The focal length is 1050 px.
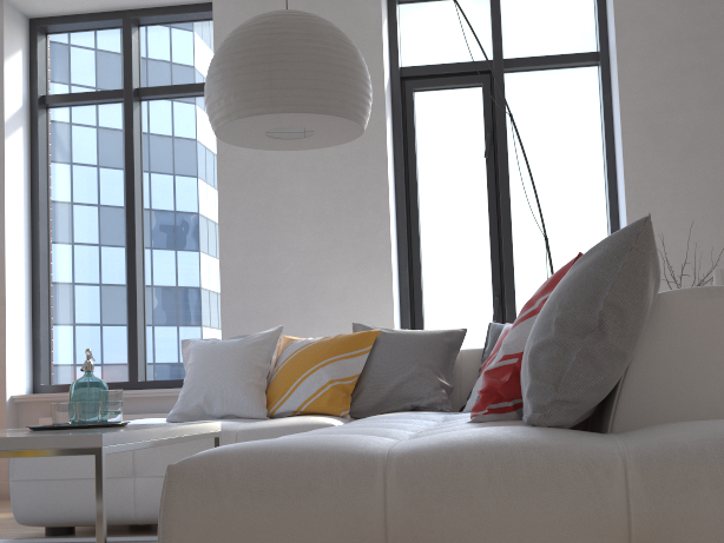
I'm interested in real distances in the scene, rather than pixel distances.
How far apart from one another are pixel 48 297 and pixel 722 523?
18.3 ft

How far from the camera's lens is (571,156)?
629 cm

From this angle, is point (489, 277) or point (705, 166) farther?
point (489, 277)

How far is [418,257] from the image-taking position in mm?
6295

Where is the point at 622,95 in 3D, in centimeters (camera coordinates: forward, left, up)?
(582, -144, 97)

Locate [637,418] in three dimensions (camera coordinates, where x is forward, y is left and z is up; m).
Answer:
(2.25, -0.60, -0.32)

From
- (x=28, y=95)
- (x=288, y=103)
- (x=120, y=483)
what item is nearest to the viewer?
(x=288, y=103)

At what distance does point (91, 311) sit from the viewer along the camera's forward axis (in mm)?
6590

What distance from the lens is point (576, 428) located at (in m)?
3.13

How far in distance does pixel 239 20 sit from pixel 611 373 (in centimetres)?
455

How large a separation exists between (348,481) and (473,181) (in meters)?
4.67

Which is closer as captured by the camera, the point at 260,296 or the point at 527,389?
the point at 527,389

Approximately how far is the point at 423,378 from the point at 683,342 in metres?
2.41

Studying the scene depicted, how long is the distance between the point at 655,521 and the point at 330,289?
4253mm

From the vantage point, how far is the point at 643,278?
6.93ft

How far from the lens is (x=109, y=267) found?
6.61 m

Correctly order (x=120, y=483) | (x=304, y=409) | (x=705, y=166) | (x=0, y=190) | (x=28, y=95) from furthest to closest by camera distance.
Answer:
(x=28, y=95) > (x=0, y=190) > (x=705, y=166) > (x=304, y=409) > (x=120, y=483)

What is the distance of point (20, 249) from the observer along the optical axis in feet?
21.0

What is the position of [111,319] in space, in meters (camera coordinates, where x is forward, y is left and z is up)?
(6.57, 1.57, -0.30)

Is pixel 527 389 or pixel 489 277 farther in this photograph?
pixel 489 277

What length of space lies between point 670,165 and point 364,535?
174 inches

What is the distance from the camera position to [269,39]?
11.6 ft

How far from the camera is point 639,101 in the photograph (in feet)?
19.0
